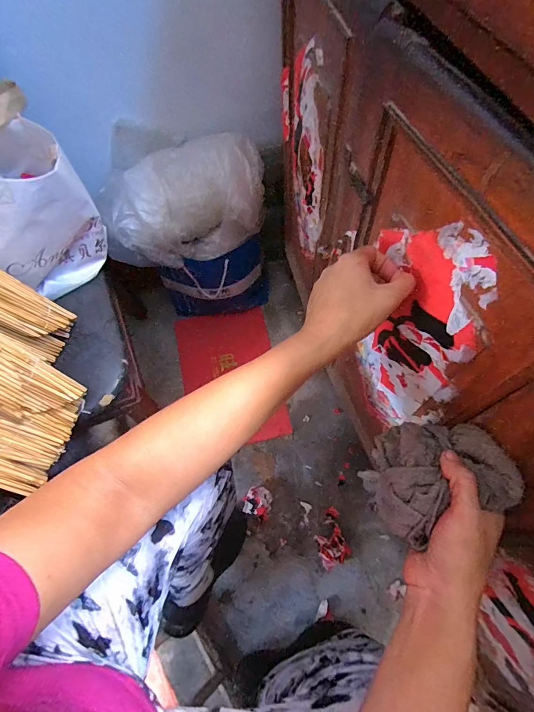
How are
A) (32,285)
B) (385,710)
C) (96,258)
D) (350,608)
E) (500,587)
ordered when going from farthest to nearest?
(350,608) > (96,258) > (32,285) > (500,587) > (385,710)

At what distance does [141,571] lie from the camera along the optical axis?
1.370ft

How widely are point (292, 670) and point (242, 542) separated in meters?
0.27

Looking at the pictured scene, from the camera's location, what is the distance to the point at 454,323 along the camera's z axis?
32.6 centimetres

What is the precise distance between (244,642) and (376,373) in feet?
1.99

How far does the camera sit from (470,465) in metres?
0.32

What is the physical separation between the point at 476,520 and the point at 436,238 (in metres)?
0.23

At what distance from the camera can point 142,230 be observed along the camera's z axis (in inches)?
27.05

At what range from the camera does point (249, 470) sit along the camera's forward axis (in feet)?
2.85

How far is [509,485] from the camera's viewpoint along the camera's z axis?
30.1 cm

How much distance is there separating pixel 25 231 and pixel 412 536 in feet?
1.89

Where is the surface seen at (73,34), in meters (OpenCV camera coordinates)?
(-0.320, -0.531, 0.597)

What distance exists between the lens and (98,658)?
0.40 m

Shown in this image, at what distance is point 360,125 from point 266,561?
2.638ft

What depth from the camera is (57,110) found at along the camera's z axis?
2.085 feet

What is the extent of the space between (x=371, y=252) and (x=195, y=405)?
0.24 m

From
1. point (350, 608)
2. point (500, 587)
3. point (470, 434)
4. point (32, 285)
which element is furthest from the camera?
point (350, 608)

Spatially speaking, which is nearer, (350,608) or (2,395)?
(2,395)

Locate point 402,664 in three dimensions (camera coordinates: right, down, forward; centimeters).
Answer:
(10.5, 23.8, 27.8)

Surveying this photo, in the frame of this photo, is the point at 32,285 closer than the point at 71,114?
Yes

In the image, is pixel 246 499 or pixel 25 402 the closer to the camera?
pixel 25 402

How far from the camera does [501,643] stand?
17.99 inches

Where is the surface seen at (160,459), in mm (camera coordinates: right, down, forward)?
(-89, 87, 302)
